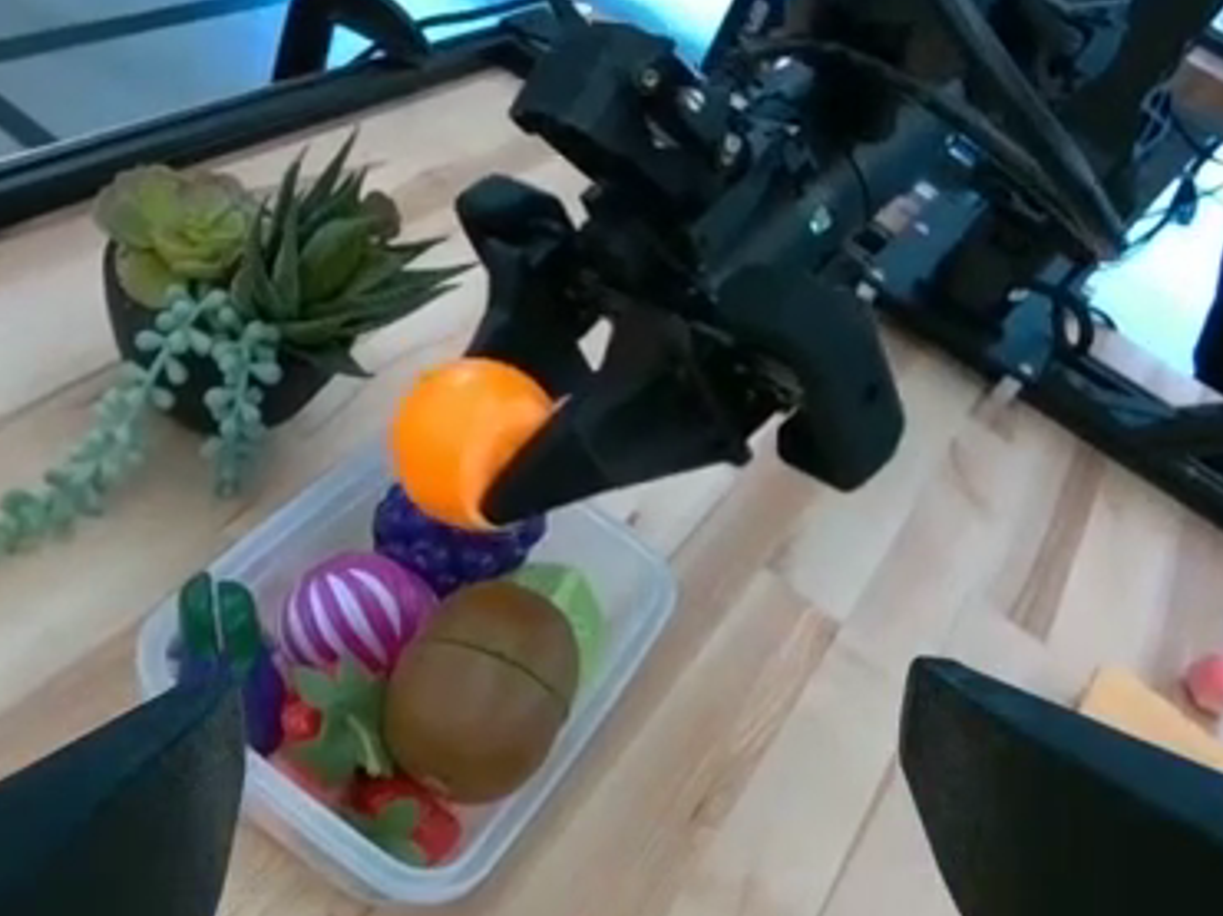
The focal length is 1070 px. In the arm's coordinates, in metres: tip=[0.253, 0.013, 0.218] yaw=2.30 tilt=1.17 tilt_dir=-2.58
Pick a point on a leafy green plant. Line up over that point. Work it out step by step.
Leafy green plant: at (246, 286)
Going straight down, the gripper lands: below the picture
Gap right in the picture: about -0.042 m
Gap up in the picture: about 0.273 m
Picture right, in the arm's axes = (cos(yaw), sin(yaw)) = (cos(2.30), sin(2.30)) = (-0.666, 0.746)
Picture up, in the arm's axes = (-sin(yaw), cos(yaw)) = (-0.746, -0.666)
Move = gap right * picture right + gap up * picture up = -0.042 * (-0.666, 0.746) + 0.273 * (-0.746, -0.666) = (-0.176, -0.213) m
New position = tip + move = (0.253, 0.013) + (-0.176, -0.213) = (0.077, -0.200) m
Length of the move = sqrt((-0.176)^2 + (-0.213)^2) = 0.276 m
Lined up before the move (within 0.02 m)? 0.276 >= 0.02, so no
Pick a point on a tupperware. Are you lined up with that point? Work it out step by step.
Tupperware: at (616, 623)
Going straight down, the gripper lands: below the picture
Gap right in the picture: about 0.117 m
Gap up in the picture: about 0.191 m
Picture right, in the arm's axes = (cos(yaw), sin(yaw)) = (cos(2.30), sin(2.30)) = (-0.666, 0.746)
Picture up, in the arm's axes = (-sin(yaw), cos(yaw)) = (-0.746, -0.666)
Move = gap right * picture right + gap up * picture up = 0.117 * (-0.666, 0.746) + 0.191 * (-0.746, -0.666) = (-0.220, -0.040) m
New position = tip + move = (0.253, 0.013) + (-0.220, -0.040) = (0.033, -0.027) m
Length of the move = sqrt((-0.220)^2 + (-0.040)^2) = 0.224 m
Lined up (within 0.02 m)? 0.224 >= 0.02, so no
